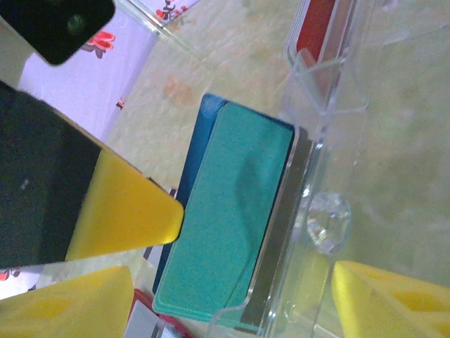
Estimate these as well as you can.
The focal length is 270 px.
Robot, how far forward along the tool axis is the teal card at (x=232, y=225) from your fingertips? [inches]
1.0
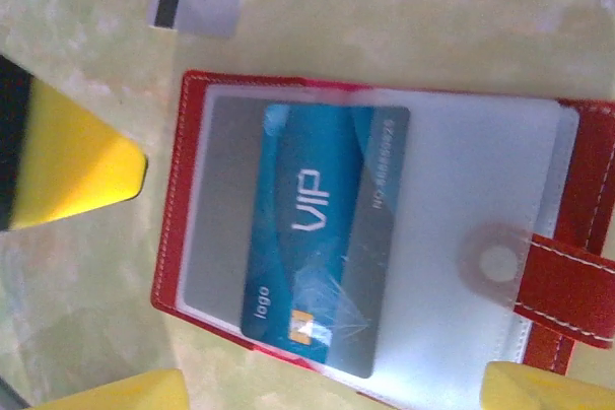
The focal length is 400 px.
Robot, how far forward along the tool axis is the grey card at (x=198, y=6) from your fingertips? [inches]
5.0
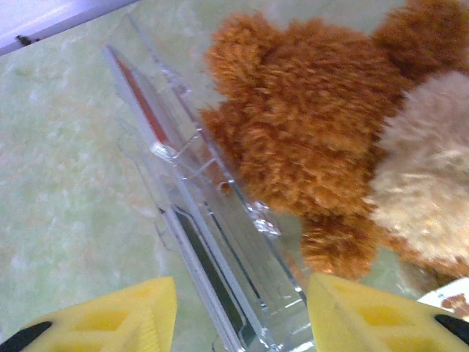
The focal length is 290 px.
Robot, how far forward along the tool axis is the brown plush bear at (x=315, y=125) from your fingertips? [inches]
2.1
